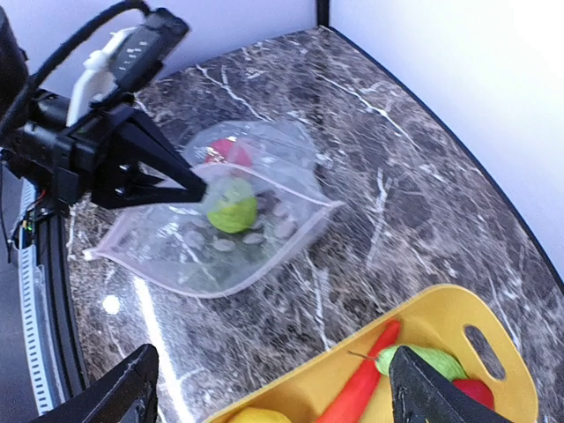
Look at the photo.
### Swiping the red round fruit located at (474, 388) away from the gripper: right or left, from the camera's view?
right

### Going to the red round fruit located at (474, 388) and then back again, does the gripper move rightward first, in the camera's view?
yes

